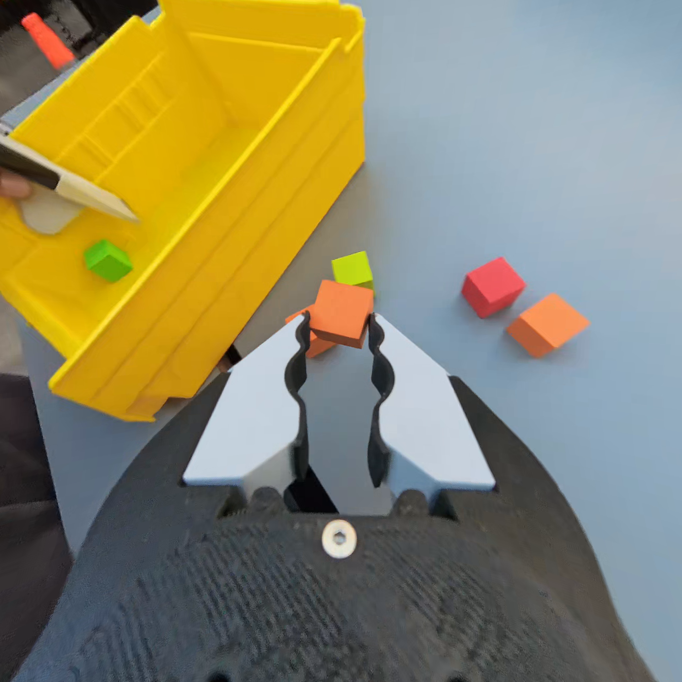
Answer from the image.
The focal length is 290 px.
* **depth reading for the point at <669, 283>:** 18.1 cm
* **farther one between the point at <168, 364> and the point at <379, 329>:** The point at <168, 364>
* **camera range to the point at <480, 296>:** 18.3 cm
